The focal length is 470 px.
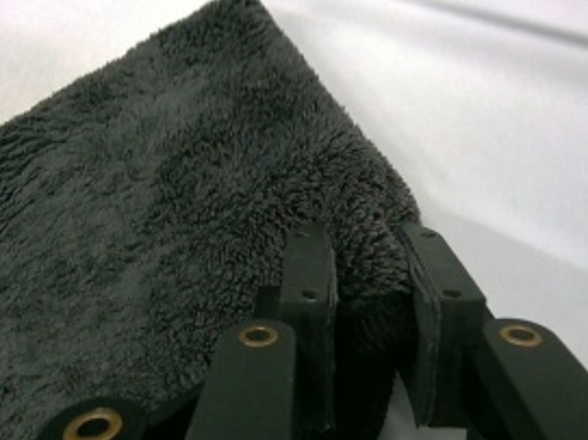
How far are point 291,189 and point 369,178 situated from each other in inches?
0.78

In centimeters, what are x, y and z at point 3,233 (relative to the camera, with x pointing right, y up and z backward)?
(-9.4, -0.4, -15.6)

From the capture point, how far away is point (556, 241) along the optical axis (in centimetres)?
11.0

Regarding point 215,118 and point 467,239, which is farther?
point 215,118

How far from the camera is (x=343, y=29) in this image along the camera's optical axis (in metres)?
0.166

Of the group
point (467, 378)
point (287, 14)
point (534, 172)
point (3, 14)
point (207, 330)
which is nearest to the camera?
point (467, 378)

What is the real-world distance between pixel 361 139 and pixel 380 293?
44 mm

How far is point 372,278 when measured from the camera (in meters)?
0.088

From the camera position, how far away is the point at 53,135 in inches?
6.78

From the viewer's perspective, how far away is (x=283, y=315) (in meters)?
0.073

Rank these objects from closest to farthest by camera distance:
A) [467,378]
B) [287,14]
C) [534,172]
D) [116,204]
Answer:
1. [467,378]
2. [534,172]
3. [116,204]
4. [287,14]

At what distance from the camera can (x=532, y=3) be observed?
14.6 centimetres

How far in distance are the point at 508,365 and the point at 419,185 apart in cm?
7.5

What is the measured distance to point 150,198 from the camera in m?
0.137

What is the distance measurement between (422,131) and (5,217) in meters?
0.137

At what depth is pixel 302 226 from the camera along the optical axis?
0.104m

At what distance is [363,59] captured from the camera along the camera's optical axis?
6.18 inches

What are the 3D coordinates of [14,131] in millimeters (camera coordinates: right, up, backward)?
(-101, 32, -176)

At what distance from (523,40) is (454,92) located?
0.027m

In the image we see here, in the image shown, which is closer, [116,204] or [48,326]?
[48,326]

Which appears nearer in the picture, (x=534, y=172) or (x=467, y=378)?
(x=467, y=378)

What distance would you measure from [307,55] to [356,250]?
0.318ft

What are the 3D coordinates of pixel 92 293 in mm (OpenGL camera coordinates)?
(-51, -19, -123)
